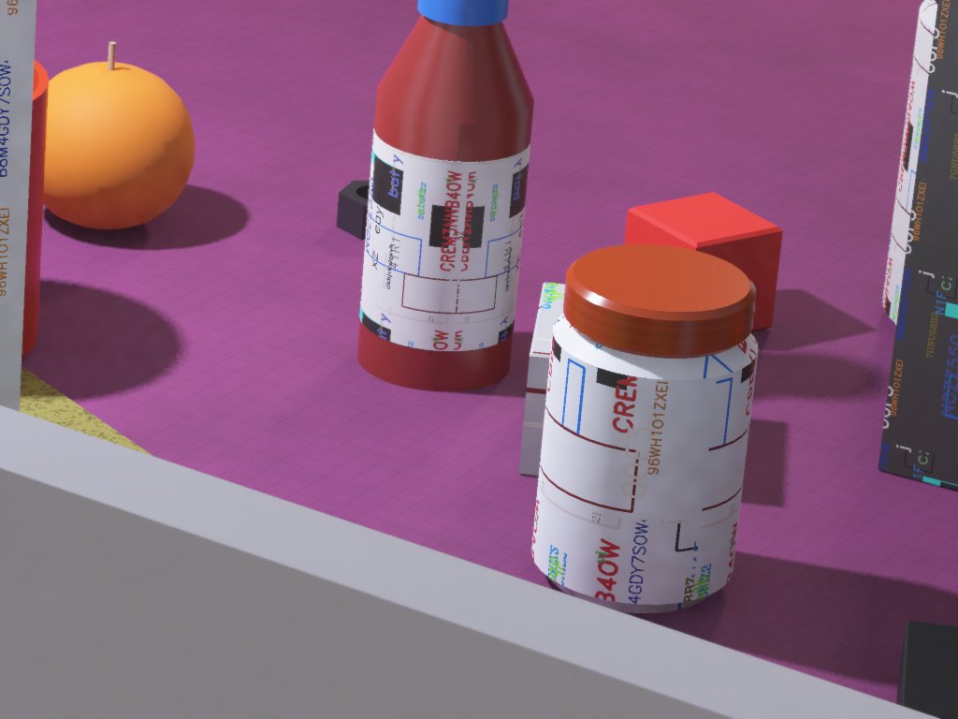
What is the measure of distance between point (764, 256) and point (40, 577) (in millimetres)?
830

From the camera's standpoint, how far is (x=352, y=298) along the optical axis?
1519 mm

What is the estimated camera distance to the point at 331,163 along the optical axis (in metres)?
1.642

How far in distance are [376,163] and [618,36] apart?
0.393 m

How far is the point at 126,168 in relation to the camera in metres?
1.527

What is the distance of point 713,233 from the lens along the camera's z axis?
149.7 cm

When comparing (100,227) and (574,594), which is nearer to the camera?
(574,594)

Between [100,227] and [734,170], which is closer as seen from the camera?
[100,227]

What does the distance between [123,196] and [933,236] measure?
31.3cm

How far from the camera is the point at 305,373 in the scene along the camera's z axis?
1.454m

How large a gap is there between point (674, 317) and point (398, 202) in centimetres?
18.8

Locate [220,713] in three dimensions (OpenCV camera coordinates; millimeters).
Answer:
(-41, 57, 687)

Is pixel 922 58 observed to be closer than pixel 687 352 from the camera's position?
No

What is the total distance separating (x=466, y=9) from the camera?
55.41 inches

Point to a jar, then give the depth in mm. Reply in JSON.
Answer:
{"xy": [645, 428], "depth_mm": 1275}

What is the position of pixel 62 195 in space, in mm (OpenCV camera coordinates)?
(-149, -59, 1535)

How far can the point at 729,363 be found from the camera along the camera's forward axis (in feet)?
4.195

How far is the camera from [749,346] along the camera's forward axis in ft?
4.236
